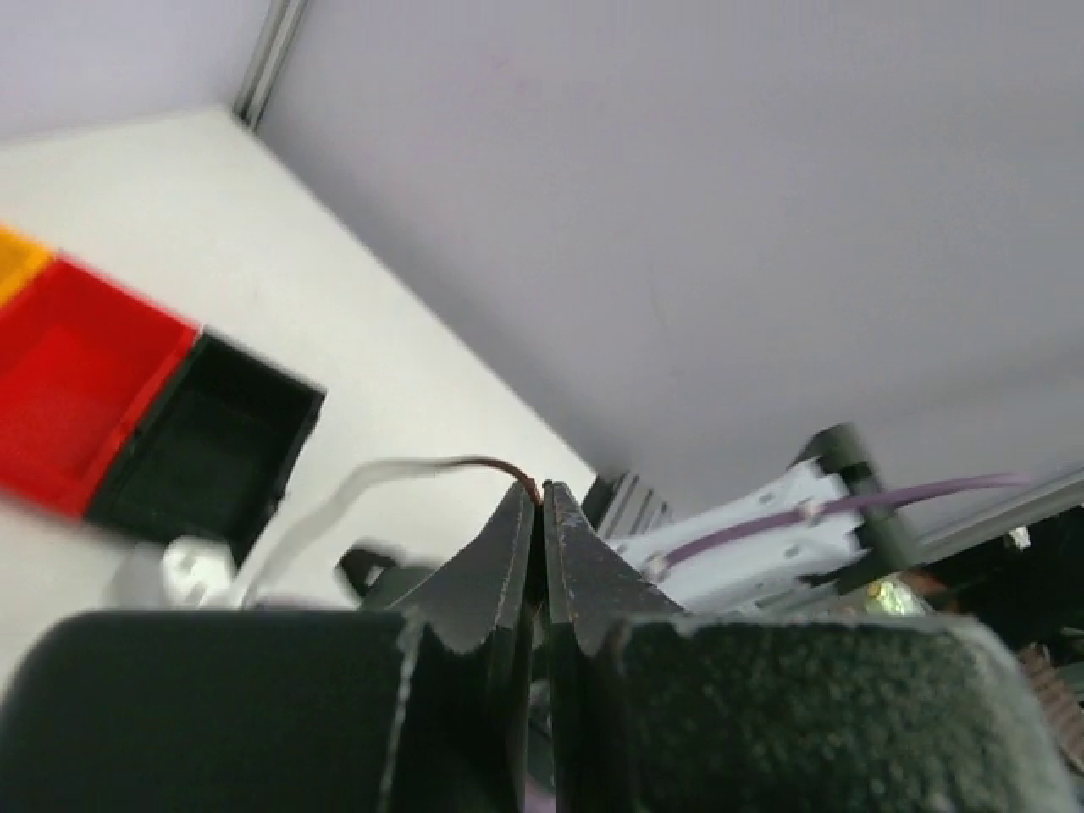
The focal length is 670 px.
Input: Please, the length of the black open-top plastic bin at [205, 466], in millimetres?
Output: 173 mm
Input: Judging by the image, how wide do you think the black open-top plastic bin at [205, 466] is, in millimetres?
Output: 118 mm
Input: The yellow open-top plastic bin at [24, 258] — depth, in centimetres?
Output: 52.8 cm
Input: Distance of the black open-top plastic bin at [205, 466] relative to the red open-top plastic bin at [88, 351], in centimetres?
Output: 14.3 cm
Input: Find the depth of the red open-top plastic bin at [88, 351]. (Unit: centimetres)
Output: 58.3 cm
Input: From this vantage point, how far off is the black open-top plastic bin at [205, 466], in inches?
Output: 23.4 in
